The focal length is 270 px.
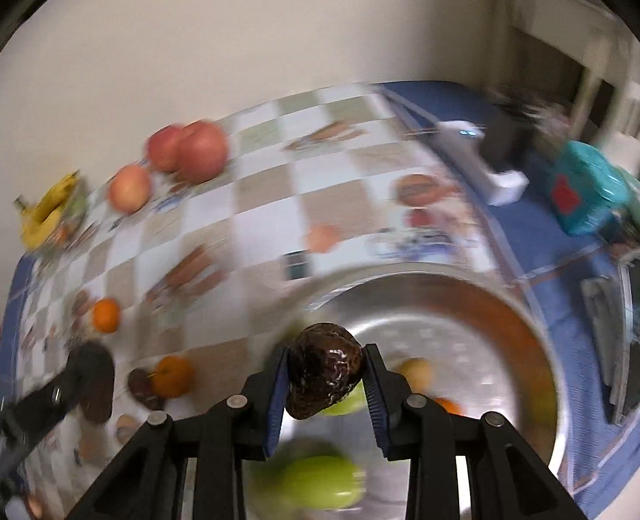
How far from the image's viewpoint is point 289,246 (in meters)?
0.234

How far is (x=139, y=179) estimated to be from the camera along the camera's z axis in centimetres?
29.3

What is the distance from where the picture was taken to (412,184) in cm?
24.1

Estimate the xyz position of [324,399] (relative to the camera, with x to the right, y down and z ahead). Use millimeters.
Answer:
(2, 59, 101)

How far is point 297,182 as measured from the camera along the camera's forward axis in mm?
264

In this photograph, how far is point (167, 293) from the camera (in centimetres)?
23.5

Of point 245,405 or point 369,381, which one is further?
point 369,381

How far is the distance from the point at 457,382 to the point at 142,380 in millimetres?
251

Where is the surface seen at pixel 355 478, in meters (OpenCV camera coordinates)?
(0.021, 0.129, 0.118)

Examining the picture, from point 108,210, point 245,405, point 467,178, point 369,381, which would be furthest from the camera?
point 108,210

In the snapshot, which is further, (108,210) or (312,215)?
(108,210)

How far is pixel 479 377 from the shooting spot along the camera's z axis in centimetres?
15.8

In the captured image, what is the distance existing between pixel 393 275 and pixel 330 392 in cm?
10.0

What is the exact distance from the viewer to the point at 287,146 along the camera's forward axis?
320 mm

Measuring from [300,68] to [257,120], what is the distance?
0.377ft

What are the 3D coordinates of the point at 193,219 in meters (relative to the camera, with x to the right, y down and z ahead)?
(-0.140, -0.047, 0.272)

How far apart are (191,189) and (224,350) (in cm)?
21.4

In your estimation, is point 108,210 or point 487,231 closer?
point 487,231

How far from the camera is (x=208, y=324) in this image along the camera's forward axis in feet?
0.703

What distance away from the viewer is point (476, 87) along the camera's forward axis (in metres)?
0.374

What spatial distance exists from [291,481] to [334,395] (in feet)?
0.275

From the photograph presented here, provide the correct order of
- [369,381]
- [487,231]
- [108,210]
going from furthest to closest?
1. [108,210]
2. [487,231]
3. [369,381]

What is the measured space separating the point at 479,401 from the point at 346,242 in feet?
0.555
